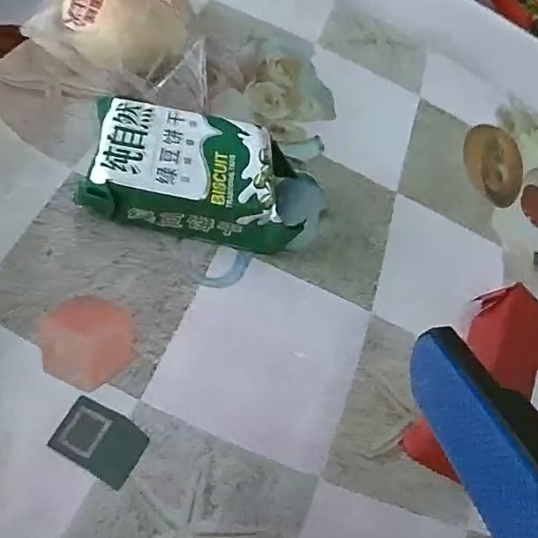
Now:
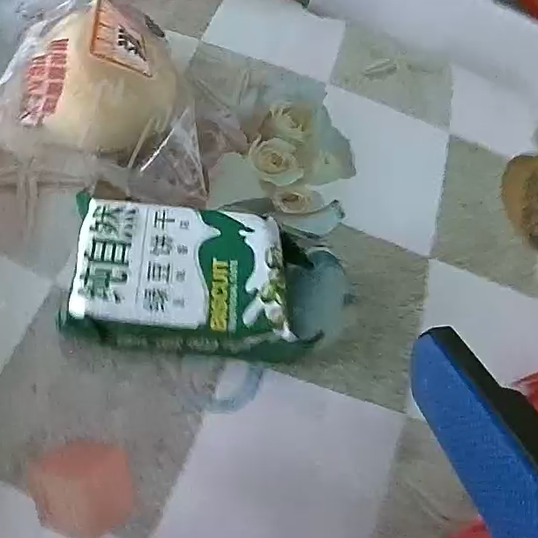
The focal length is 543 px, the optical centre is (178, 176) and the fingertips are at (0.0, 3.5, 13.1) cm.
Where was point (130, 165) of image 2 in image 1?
[148, 79]
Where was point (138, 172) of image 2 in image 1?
[154, 87]
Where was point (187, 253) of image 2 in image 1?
[194, 145]
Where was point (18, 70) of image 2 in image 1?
out of view
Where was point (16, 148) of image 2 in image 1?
[55, 51]
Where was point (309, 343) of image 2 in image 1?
[292, 231]
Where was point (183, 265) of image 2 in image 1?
[190, 153]
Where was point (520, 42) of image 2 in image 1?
[491, 35]
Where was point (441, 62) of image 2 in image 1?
[418, 42]
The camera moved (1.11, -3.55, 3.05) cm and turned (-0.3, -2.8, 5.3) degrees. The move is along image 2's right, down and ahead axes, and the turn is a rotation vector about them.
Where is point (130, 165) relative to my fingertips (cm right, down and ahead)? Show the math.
In image 1: (148, 79)
Lens distortion: small
With the camera's turn undone = (148, 79) rotated by (0.3, 2.8, -5.3) degrees = (166, 78)
Shift in y = 78 − 165 = -87 px
Pixels from centre = 78 − 176 = -98 px
Depth = (focal length × move down − pixels from centre × move ahead) ÷ shift = (543 × (-3.55) − (-98) × 3.05) ÷ (-87) = (-1927.65 − (-298.9)) ÷ (-87) = -1628.75 ÷ (-87) = 18.7 cm
Right of the camera = (x − centre x) × depth ÷ focal length = (130 − 178) × 18.7 ÷ 543 = -1.7 cm
Down from the camera = (y − centre y) × depth ÷ focal length = (165 − 176) × 18.7 ÷ 543 = -0.4 cm
From the fingertips = (right, down, depth) − fingertips = (-1.7, -0.4, 18.7) − (0.0, 3.5, 13.1) = (-1.7, -3.9, 5.6) cm
Would the fingertips close on that exact spot? no
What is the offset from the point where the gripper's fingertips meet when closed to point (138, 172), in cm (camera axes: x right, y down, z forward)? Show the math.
In image 1: (154, 87)
Lens distortion: small
With the camera's turn undone = (154, 87) rotated by (0.3, 2.8, -5.3) degrees = (172, 86)
Shift in y = 86 − 172 = -86 px
Pixels from centre = 86 − 176 = -90 px
Depth = (focal length × move down − pixels from centre × move ahead) ÷ shift = (543 × (-3.55) − (-90) × 3.05) ÷ (-86) = (-1927.65 − (-274.5)) ÷ (-86) = -1653.15 ÷ (-86) = 19.2 cm
Right of the camera = (x − centre x) × depth ÷ focal length = (138 − 178) × 19.2 ÷ 543 = -1.4 cm
Down from the camera = (y − centre y) × depth ÷ focal length = (172 − 176) × 19.2 ÷ 543 = -0.1 cm
From the fingertips = (right, down, depth) − fingertips = (-1.4, -0.1, 19.2) − (0.0, 3.5, 13.1) = (-1.4, -3.6, 6.1) cm
Would the fingertips close on that exact spot? no
